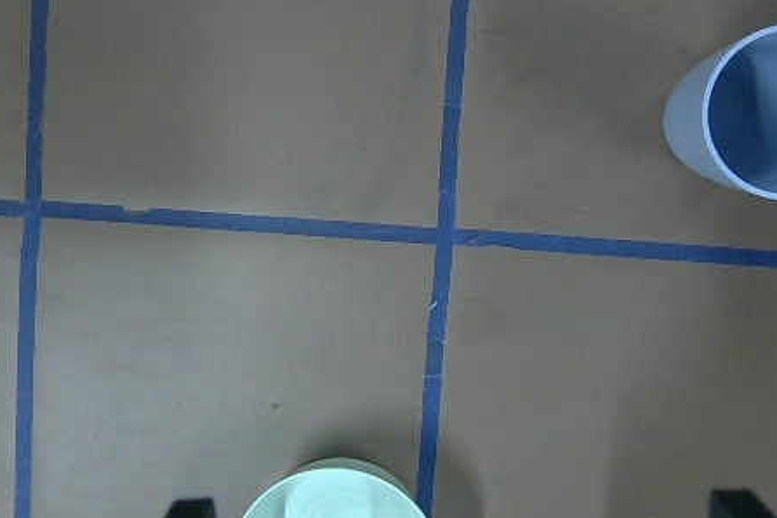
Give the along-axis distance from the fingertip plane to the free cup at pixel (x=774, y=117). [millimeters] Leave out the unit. 294
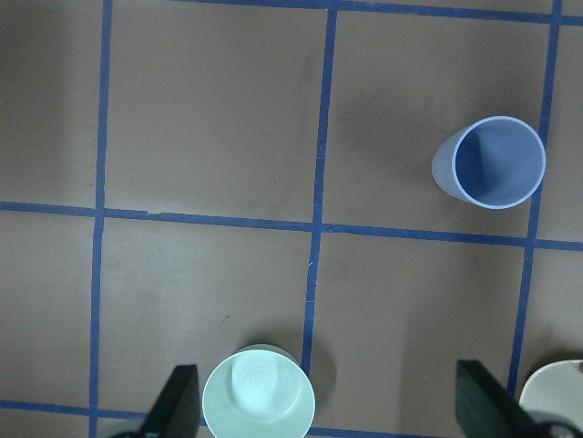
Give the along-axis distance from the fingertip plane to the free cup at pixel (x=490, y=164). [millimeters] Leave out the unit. 291
